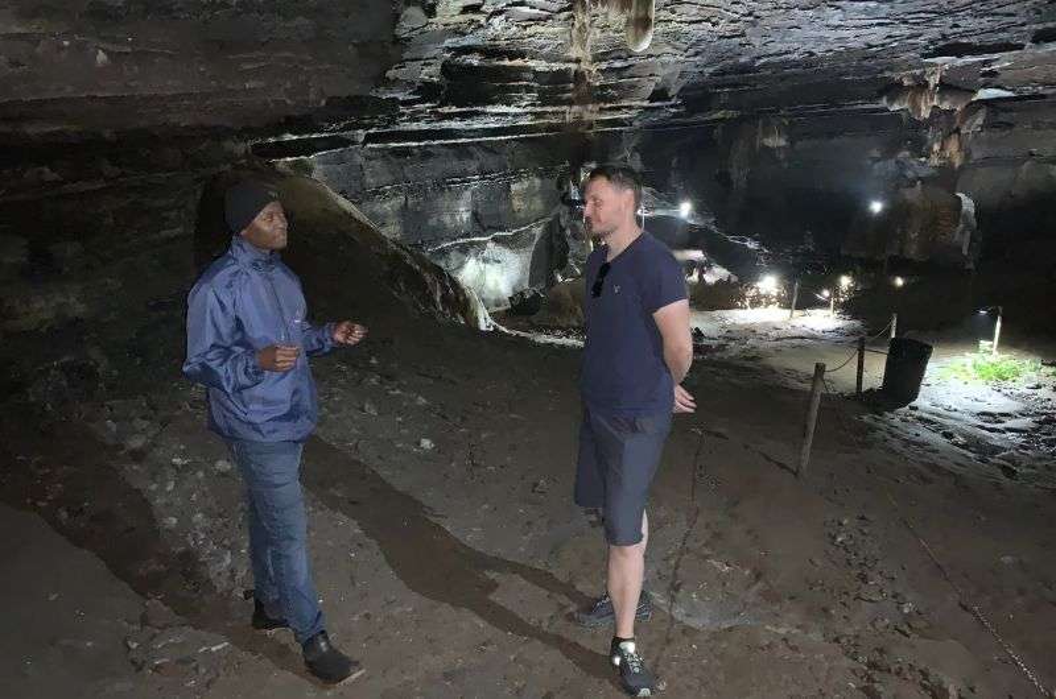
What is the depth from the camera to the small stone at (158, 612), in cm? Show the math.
Edges: (139, 618), (180, 618)
True size across the view ≈ 20.7 cm
Apparent size = 180 - 139 = 41 px
Focal length ≈ 660 px
Distance from the camera = focal length · true size / apparent size = 660 · 20.7 / 41 = 333.2 cm
